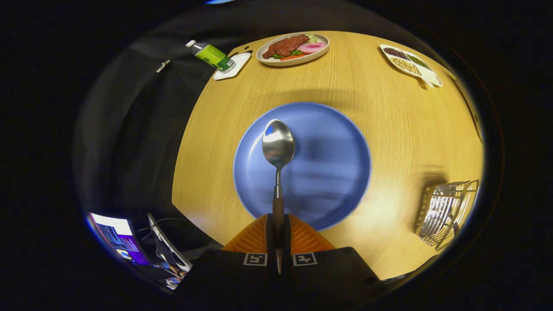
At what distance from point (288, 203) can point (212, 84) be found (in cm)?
48.9

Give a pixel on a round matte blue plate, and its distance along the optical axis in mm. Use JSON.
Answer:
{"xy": [337, 172], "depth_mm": 180}

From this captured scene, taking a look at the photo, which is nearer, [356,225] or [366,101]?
[356,225]

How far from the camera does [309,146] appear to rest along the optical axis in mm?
204

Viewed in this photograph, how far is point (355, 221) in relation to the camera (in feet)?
0.525

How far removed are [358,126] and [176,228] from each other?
1.034 meters

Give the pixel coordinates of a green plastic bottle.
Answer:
[211, 56]

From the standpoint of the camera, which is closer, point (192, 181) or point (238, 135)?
point (238, 135)

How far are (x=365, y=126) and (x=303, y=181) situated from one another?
132mm

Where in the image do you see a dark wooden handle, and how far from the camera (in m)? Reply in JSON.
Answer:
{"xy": [278, 211], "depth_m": 0.132}

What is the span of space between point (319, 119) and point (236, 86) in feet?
0.869

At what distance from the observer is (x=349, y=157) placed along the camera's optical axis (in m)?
0.176

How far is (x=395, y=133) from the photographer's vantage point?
15.3 centimetres

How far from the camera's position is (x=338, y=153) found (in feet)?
0.601

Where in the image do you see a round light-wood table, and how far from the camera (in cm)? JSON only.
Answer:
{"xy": [389, 143], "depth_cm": 15.7}

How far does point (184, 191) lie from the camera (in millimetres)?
342

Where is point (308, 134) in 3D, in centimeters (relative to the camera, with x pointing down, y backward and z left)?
(-4.7, -20.7, -4.3)

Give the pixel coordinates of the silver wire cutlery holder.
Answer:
[447, 214]

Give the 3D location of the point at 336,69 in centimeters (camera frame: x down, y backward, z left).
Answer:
(-21.1, -20.9, -11.4)

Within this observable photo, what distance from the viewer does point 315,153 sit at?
0.651ft

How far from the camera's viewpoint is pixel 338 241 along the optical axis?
0.163 m

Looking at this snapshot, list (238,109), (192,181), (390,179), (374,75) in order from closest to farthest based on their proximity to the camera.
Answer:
(390,179) → (374,75) → (238,109) → (192,181)
